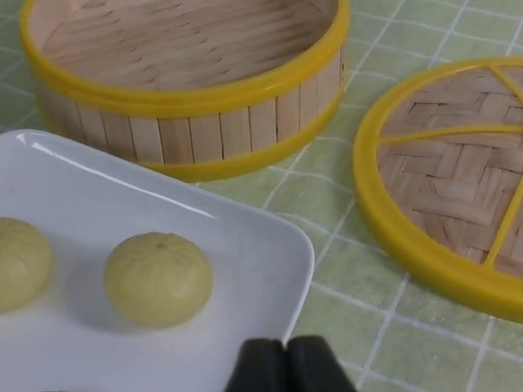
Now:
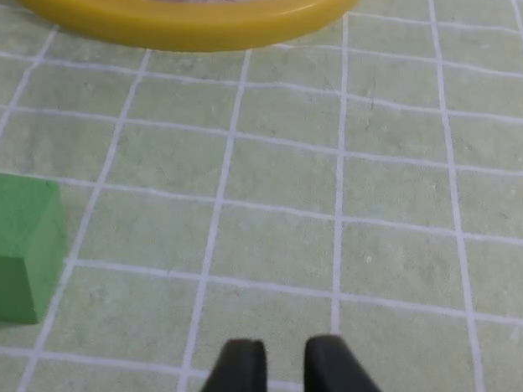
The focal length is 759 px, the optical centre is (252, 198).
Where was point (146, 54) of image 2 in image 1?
[489, 321]
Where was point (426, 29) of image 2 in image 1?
out of view
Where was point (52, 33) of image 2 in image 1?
[403, 283]
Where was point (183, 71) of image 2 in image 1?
out of view
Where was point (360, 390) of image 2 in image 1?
on the gripper
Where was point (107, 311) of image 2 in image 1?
out of view
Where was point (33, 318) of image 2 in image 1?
out of view
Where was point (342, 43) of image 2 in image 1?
out of view
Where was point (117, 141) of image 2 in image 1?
out of view
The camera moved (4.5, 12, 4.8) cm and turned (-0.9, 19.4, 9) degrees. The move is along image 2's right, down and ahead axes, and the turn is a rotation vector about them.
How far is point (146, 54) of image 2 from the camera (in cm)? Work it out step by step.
Same point in image 1: (489, 321)
Lens distortion: small
Without the rotation = (489, 321) rotated by (0.9, -19.4, -9) degrees = (240, 286)
Shift in y = 286 − 54 = 232 px
Pixels from centre = 286 − 198 = 88 px
Depth = (focal length × move down − pixels from centre × move ahead) / shift = (759 × 12 − 88 × 4.8) / 232 = (9108 − 422.4) / 232 = 8685.6 / 232 = 37.4 cm
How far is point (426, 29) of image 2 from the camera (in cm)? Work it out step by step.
Same point in image 1: out of view, so can't triangulate
Depth ≈ 41.0 cm
